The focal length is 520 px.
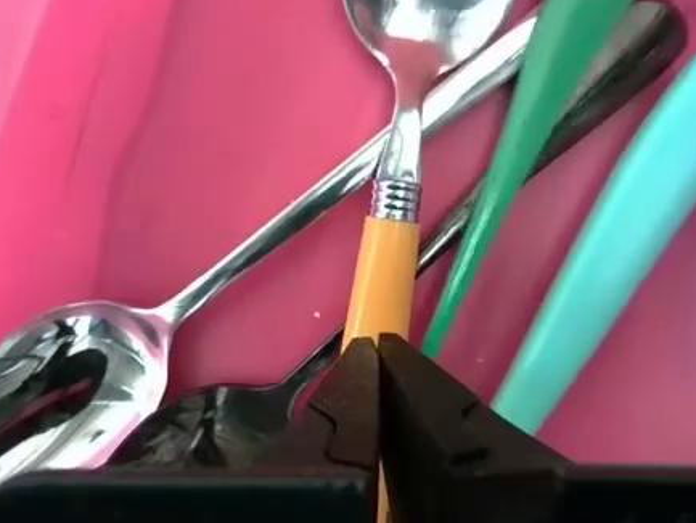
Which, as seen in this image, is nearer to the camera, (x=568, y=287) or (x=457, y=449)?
(x=457, y=449)

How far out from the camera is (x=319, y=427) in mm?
67

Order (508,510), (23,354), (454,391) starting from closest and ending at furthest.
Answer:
1. (508,510)
2. (454,391)
3. (23,354)

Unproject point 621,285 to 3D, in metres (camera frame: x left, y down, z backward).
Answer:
(-0.064, 0.006, -0.125)

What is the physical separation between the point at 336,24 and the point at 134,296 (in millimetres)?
87

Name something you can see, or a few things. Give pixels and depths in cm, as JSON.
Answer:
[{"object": "all-steel spoon", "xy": [49, 396], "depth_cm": 12.1}, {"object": "pink bin", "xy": [0, 132], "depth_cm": 13.1}]

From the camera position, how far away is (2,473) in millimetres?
116

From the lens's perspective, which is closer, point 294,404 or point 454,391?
point 454,391

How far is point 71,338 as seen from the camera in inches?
4.86

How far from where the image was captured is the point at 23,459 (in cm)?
11.7

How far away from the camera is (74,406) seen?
12.1 centimetres

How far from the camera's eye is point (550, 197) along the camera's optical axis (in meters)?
0.131

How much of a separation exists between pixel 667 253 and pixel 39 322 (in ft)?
0.518

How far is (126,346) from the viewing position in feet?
0.408

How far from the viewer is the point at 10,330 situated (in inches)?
5.40

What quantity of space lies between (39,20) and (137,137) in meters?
0.038

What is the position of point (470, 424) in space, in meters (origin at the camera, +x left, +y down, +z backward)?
(-0.016, 0.021, -0.068)

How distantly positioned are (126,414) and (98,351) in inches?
0.65
